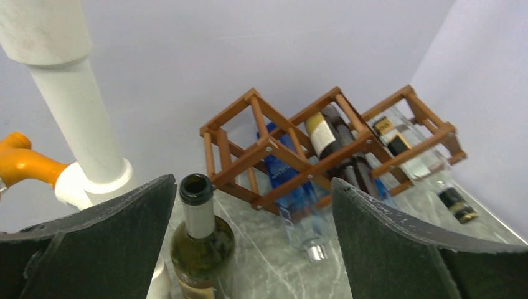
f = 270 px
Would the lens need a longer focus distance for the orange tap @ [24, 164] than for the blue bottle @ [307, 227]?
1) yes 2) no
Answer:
2) no
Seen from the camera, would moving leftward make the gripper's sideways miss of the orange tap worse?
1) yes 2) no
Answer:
2) no
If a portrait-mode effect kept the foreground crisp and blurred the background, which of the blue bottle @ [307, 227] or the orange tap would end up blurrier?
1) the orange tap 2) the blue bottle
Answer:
2) the blue bottle
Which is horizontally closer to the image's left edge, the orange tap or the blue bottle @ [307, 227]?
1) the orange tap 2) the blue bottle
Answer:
1) the orange tap
